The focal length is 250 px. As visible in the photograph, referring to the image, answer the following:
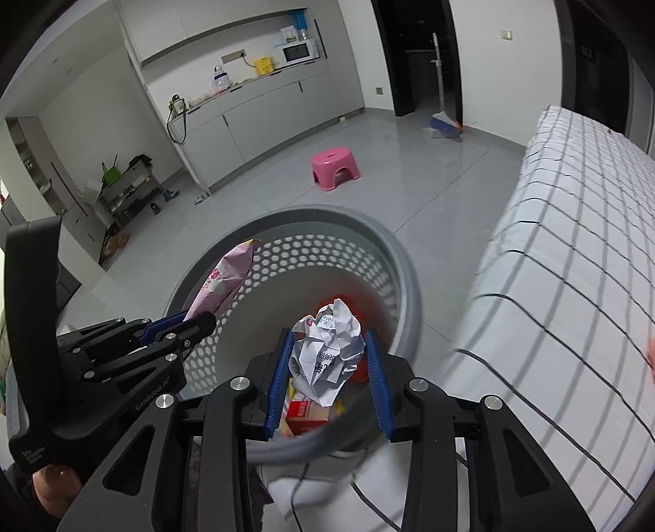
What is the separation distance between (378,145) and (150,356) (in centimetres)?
218.9

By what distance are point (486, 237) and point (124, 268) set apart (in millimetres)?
2854

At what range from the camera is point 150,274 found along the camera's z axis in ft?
5.236

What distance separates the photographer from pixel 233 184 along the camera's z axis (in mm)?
2060

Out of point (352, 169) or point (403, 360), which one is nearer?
point (403, 360)

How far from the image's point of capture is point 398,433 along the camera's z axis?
6.3cm

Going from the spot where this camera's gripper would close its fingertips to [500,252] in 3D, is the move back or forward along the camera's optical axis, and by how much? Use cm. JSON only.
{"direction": "forward", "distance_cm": 4.6}

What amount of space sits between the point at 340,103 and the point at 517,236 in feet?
9.432

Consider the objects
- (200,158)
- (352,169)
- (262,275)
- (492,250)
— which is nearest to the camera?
(492,250)

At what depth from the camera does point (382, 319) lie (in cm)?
29.1

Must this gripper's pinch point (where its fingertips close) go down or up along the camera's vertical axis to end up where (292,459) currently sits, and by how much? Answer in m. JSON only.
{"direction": "down", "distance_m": 0.075}

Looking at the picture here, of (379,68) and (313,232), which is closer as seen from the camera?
(313,232)

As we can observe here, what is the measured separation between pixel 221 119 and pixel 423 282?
2031mm

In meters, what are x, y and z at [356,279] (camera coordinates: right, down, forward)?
(0.034, 0.001, 0.312)

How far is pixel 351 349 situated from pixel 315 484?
10.9 centimetres

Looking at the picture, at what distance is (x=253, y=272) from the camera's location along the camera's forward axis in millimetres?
330

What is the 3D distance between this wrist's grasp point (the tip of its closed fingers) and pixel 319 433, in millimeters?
56

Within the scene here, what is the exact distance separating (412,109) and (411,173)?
5.070 feet

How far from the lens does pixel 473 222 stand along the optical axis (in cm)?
113.9

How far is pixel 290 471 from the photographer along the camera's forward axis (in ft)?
0.472

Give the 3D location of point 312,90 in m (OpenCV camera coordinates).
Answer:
(-0.169, -1.906, 2.015)

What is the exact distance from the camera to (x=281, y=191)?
1.730 m

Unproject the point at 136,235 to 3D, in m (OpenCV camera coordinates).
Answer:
(-2.116, -0.482, 2.156)

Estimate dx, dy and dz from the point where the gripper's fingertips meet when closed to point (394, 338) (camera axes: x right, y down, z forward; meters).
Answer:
(0.042, 0.002, 0.029)

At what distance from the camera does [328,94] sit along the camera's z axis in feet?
7.040

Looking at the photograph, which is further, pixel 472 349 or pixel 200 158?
pixel 200 158

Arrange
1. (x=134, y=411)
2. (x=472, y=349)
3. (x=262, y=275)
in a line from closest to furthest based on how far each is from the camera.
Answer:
(x=134, y=411) → (x=472, y=349) → (x=262, y=275)
